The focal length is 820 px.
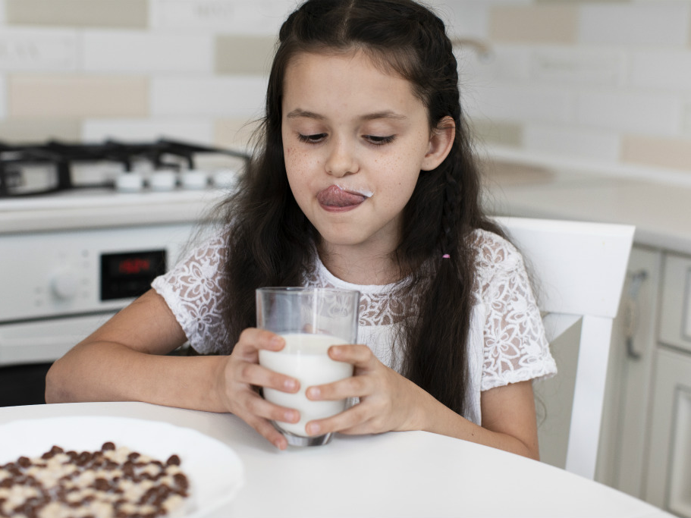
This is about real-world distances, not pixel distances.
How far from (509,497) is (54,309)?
1.05 meters

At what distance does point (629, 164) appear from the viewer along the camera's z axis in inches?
86.0

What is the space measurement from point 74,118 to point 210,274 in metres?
1.07

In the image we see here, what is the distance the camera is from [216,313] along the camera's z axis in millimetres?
1117

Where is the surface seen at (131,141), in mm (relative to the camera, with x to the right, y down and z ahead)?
(-540, -297, 2066)

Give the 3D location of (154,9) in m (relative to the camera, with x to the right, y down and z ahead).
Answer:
(-0.48, -0.63, 2.05)

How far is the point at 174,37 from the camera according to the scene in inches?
82.6

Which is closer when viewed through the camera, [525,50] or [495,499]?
[495,499]

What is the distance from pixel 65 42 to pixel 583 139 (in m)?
1.39

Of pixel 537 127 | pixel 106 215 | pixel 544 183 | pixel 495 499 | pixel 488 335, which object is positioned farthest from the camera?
pixel 537 127

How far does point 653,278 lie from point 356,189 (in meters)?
0.77

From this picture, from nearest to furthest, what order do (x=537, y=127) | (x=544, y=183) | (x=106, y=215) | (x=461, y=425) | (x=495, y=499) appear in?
(x=495, y=499)
(x=461, y=425)
(x=106, y=215)
(x=544, y=183)
(x=537, y=127)

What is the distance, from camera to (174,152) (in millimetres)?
1797

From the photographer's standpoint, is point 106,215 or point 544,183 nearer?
point 106,215

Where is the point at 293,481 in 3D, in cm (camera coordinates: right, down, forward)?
(-4, 18, 65)

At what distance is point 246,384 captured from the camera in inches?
29.0

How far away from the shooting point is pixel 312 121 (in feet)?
3.06

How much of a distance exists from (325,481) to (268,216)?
1.73ft

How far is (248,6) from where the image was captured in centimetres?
217

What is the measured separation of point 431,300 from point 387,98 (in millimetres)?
273

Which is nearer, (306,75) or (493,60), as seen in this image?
(306,75)

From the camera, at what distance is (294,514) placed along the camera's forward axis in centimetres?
60

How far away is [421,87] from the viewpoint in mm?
981
